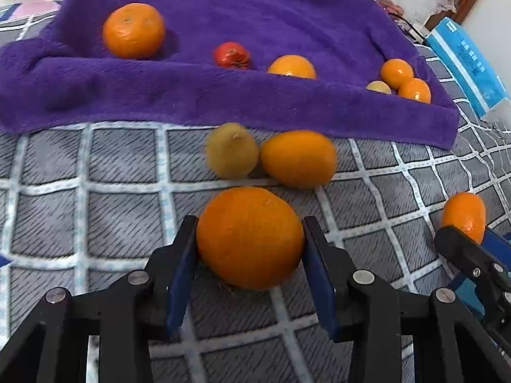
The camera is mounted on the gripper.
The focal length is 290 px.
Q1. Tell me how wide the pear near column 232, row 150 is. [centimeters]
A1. 2.8 centimeters

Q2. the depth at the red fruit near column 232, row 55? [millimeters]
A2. 174 millimeters

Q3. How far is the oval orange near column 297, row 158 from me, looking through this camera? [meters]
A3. 0.141 meters

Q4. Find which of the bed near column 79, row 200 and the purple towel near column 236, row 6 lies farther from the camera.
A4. The purple towel

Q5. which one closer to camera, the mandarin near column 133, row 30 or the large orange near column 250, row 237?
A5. The large orange

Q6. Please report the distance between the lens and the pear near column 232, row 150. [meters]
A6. 0.136 meters

